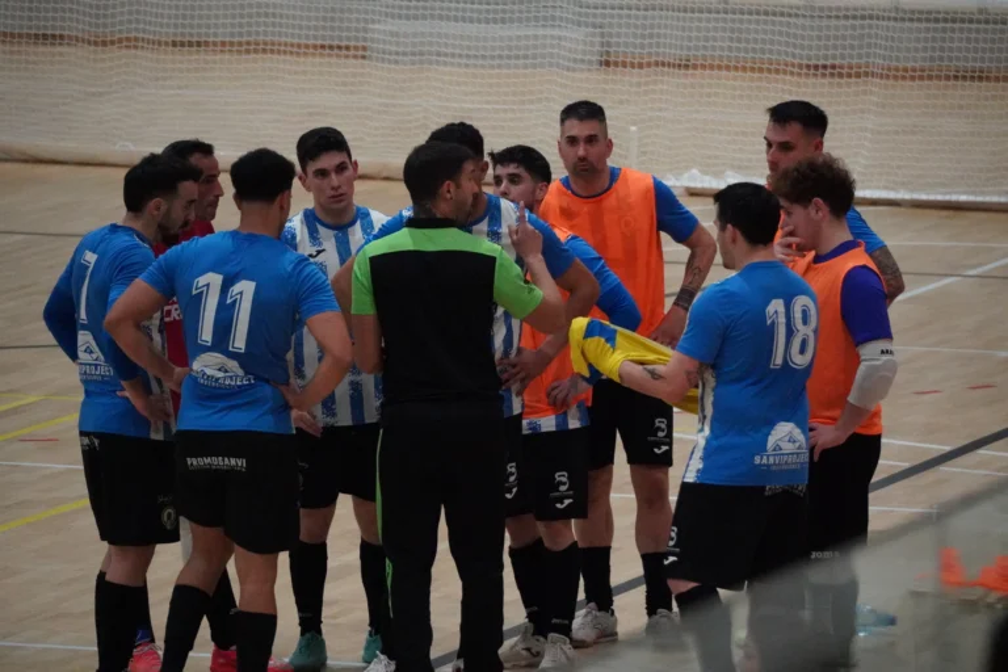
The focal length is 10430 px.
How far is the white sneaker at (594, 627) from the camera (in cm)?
3460.0
